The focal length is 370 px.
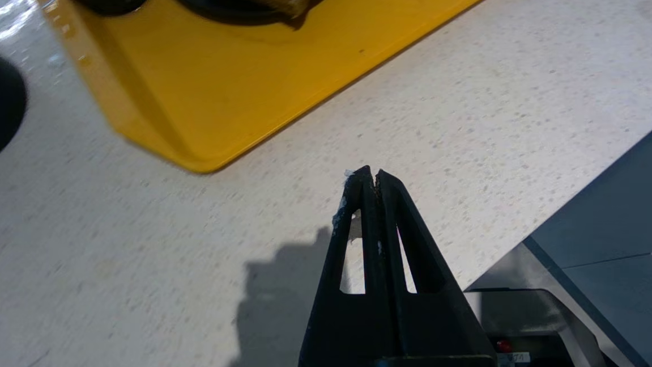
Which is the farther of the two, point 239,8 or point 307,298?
point 239,8

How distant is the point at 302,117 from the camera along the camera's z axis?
33.1 cm

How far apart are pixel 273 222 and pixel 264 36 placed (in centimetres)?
18.5

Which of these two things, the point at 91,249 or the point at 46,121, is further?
the point at 46,121

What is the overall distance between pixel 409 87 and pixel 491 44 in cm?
9.3

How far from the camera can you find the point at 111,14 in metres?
0.37

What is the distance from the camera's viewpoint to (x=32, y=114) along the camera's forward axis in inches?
13.77

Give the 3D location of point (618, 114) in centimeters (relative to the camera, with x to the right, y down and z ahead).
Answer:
(25.7, -6.1, 31.4)

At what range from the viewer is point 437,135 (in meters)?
0.32

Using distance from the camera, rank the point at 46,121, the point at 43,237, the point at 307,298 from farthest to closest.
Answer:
the point at 46,121 > the point at 43,237 > the point at 307,298

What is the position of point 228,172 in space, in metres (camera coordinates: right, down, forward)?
(-0.082, -0.010, 0.318)

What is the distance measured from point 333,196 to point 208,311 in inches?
5.13

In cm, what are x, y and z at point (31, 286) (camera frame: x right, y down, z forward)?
(-22.8, 8.0, 29.2)

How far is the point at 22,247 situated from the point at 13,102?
13.4 cm

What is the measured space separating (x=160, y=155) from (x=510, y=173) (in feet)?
0.94

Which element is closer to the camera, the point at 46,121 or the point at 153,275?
the point at 153,275

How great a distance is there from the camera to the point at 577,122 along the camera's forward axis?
31.4cm

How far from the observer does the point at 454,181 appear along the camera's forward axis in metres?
0.30

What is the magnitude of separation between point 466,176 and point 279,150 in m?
0.16

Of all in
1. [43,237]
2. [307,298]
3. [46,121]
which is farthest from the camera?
[46,121]

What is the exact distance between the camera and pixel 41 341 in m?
0.28

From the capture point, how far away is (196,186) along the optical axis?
0.32m

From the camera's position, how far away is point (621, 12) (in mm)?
350
